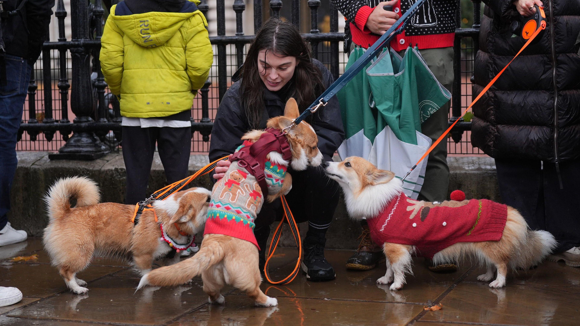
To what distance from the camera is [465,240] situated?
3.42 metres

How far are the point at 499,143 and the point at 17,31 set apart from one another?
12.1ft

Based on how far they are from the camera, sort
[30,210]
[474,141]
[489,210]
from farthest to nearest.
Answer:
1. [30,210]
2. [474,141]
3. [489,210]

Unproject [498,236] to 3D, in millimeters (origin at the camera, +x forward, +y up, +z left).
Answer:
(3357, -445, -1261)

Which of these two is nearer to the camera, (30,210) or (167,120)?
(167,120)

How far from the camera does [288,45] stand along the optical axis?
141 inches

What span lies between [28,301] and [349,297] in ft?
6.38

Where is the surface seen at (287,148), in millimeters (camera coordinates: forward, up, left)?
(3299, 86, 16)

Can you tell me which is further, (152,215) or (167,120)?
(167,120)

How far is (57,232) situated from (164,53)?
162 cm

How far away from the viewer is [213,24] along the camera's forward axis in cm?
1858

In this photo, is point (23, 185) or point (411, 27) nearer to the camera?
point (411, 27)

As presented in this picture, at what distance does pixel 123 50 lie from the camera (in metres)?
4.39

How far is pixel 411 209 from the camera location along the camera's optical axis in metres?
3.44

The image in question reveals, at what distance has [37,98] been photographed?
5648 mm

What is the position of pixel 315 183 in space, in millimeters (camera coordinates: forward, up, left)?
(3699, -137, -172)

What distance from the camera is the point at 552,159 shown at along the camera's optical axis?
3732 millimetres

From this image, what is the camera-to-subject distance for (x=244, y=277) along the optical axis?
2904 millimetres

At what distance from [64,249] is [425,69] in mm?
2622

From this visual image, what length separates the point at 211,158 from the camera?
376cm

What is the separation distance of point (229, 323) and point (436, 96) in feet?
6.74

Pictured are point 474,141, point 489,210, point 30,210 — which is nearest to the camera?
point 489,210

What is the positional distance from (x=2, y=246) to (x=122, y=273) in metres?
1.49
